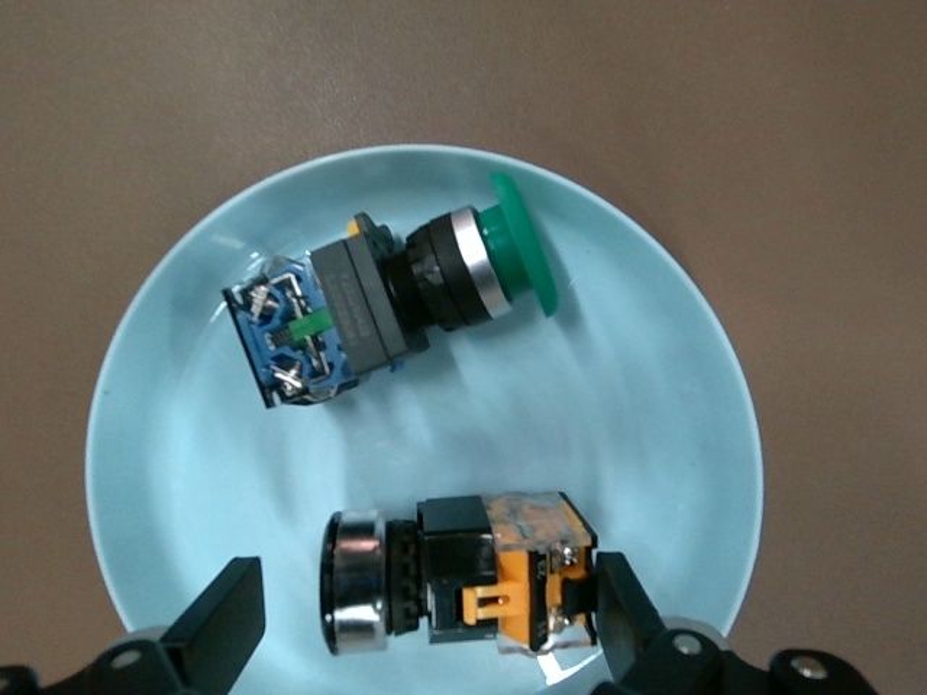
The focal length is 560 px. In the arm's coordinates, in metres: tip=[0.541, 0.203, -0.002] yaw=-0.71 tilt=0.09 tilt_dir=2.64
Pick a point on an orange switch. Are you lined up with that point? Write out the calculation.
Orange switch: pixel (459, 578)
Where the gripper would land: (432, 565)
Error right in the picture ≈ 0.012 m
Error up in the picture ≈ 0.013 m (as if seen from straight overhead; perspective puts the point's pixel below the landing spot)
Picture right, in the arm's axes = (cos(yaw), sin(yaw)) = (cos(-0.71), sin(-0.71)) = (0.758, -0.652)
Picture up, in the arm's axes = (-sin(yaw), cos(yaw)) = (0.652, 0.758)
Move = error right × picture right + error up × picture up = 0.012 × (0.758, -0.652) + 0.013 × (0.652, 0.758) = (0.018, 0.002) m
New position = tip + move = (0.541, 0.203) + (0.018, 0.002) = (0.559, 0.205) m
Distance to move = √(0.018² + 0.002²) = 0.018 m
Lined up (within 0.02 m)? 0.018 < 0.02, so yes
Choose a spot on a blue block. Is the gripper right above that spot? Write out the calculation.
Blue block: pixel (407, 296)
Where the gripper would land: (432, 565)
Error right in the picture ≈ -0.002 m
Error up in the picture ≈ 0.079 m
Picture right, in the arm's axes = (cos(yaw), sin(yaw)) = (cos(-0.71), sin(-0.71)) = (0.758, -0.652)
Picture up, in the arm's axes = (-sin(yaw), cos(yaw)) = (0.652, 0.758)
Move = error right × picture right + error up × picture up = -0.002 × (0.758, -0.652) + 0.079 × (0.652, 0.758) = (0.050, 0.061) m
New position = tip + move = (0.541, 0.203) + (0.050, 0.061) = (0.591, 0.264) m
Distance to move = √(0.050² + 0.061²) = 0.079 m
Lined up (within 0.02 m)? 0.079 ≥ 0.02, so no
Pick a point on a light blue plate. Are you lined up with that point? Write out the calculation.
Light blue plate: pixel (174, 479)
Where the gripper would land: (432, 565)
Error right in the picture ≈ -0.081 m
Error up in the picture ≈ 0.023 m
Picture right, in the arm's axes = (cos(yaw), sin(yaw)) = (cos(-0.71), sin(-0.71)) = (0.758, -0.652)
Picture up, in the arm's axes = (-sin(yaw), cos(yaw)) = (0.652, 0.758)
Move = error right × picture right + error up × picture up = -0.081 × (0.758, -0.652) + 0.023 × (0.652, 0.758) = (-0.046, 0.070) m
New position = tip + move = (0.541, 0.203) + (-0.046, 0.070) = (0.495, 0.273) m
Distance to move = √((-0.046)² + 0.070²) = 0.084 m
Lined up (within 0.02 m)? 0.084 ≥ 0.02, so no
